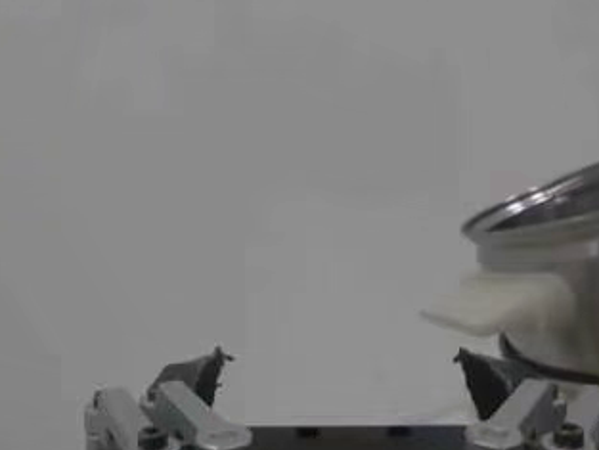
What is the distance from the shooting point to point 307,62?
0.668 metres

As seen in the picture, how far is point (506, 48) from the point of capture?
2.211 ft

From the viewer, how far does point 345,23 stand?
666mm

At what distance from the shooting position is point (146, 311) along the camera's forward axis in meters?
0.679

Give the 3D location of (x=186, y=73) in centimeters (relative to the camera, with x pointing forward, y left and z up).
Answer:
(66.4, 11.9, 15.9)

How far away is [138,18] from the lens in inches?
25.94

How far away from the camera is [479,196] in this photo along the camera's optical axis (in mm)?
684

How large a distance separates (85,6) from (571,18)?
0.519 metres

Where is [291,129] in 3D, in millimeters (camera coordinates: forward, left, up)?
(672, 8, 102)

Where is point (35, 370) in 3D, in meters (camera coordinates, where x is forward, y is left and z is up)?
(0.678, 0.283, -0.156)

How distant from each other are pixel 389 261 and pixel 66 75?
0.395m

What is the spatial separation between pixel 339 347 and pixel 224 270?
150 millimetres

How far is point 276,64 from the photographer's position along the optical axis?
667mm

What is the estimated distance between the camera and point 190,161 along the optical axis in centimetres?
67.0

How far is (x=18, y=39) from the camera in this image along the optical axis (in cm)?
65.5

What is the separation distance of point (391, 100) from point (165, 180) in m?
0.256

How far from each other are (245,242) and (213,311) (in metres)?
0.082

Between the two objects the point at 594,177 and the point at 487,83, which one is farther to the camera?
the point at 487,83

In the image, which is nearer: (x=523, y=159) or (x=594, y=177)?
(x=594, y=177)

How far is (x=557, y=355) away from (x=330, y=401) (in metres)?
0.444
